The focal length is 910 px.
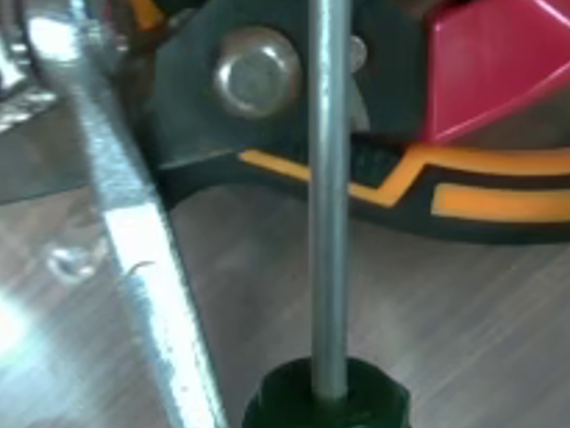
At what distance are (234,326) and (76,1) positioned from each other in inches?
2.89

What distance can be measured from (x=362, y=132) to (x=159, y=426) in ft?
0.243

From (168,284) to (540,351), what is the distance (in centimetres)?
8.1

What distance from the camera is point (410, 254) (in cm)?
16.8

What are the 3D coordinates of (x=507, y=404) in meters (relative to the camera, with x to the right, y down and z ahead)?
(0.045, 0.038, 0.178)

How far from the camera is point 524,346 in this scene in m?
0.175

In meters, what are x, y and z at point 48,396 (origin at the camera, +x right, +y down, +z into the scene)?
(-0.044, 0.034, 0.171)

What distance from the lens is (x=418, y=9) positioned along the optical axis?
13.0cm

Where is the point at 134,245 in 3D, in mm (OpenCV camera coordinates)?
(-21, 5, 131)

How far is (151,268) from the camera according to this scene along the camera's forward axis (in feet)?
0.437

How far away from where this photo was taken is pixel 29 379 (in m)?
0.170

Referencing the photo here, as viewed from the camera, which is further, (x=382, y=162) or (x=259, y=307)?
(x=259, y=307)

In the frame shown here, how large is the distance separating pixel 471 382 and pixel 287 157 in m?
0.070

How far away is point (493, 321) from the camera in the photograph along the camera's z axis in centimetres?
17.3

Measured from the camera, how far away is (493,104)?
0.420ft

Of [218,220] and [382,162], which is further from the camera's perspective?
[218,220]

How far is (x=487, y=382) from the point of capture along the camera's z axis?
0.579ft

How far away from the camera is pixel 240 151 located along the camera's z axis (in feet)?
0.436
